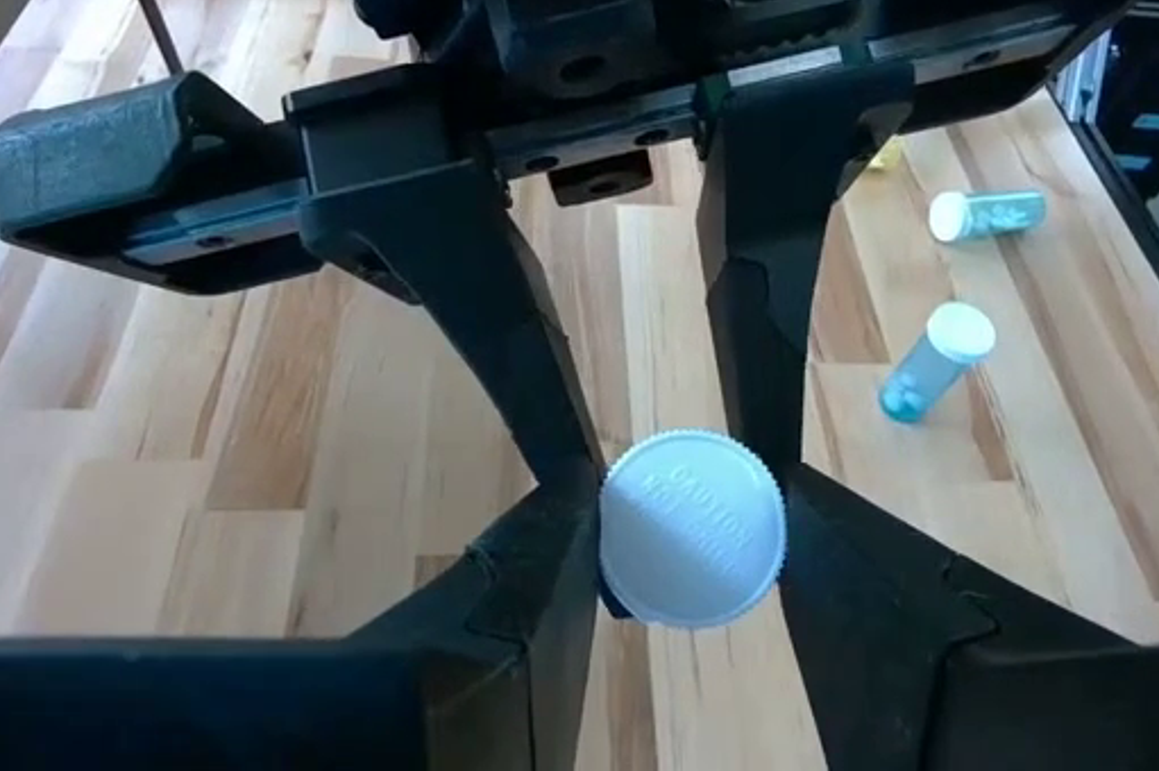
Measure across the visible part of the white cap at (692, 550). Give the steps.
Actual span: about 2.6 cm
Edges: (692, 429), (692, 627)
Apparent span = 627 - 429 = 198 px
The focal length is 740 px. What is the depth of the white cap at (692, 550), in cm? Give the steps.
Distance from the camera = focal length * actual span / apparent span = 740 * 2.6 / 198 = 9.7 cm
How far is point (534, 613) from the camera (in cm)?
6.3
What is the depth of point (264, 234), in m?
0.129
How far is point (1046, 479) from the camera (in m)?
0.337
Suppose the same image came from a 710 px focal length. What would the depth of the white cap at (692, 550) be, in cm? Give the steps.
Distance from the camera = focal length * actual span / apparent span = 710 * 2.6 / 198 = 9.3 cm
